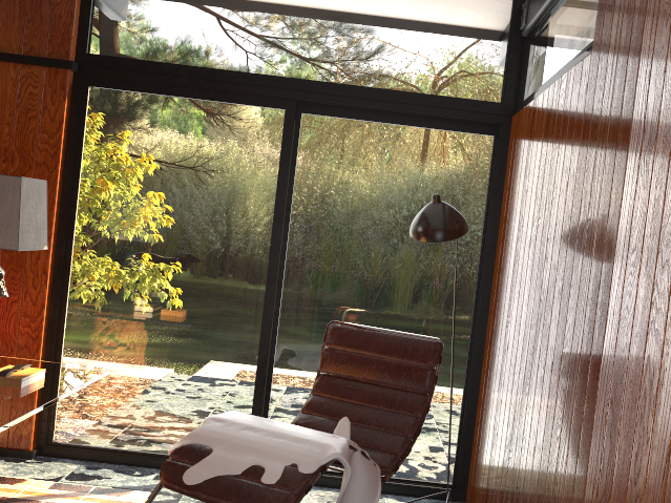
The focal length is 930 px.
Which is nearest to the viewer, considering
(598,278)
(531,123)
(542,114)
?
(598,278)

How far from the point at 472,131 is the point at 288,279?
120cm

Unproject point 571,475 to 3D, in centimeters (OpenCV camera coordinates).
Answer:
(66, 62, 254)

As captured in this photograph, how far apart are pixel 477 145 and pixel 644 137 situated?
2493 millimetres

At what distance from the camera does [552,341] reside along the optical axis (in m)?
3.01

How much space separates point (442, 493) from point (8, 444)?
2161 mm

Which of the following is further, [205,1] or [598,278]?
[205,1]

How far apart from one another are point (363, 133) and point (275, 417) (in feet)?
4.97

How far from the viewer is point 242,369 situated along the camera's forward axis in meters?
4.73

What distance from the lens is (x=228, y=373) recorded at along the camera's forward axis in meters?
4.73

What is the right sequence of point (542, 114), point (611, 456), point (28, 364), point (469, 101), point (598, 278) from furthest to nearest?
point (469, 101), point (542, 114), point (28, 364), point (598, 278), point (611, 456)

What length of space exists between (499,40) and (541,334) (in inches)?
77.2

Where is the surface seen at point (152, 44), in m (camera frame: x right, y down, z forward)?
(-0.90, -1.03, 4.72)

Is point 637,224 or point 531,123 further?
point 531,123

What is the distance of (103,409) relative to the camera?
4.76 m

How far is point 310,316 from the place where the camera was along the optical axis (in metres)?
4.76

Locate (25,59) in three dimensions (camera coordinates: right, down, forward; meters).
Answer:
(-1.50, -0.93, 4.64)

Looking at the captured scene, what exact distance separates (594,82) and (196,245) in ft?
8.05

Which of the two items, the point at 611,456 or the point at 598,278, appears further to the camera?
the point at 598,278

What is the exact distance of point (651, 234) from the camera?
2.07 metres

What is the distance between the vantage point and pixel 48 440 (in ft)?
15.7

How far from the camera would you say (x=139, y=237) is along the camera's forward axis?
4.74 m

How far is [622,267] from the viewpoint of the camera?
2282 mm
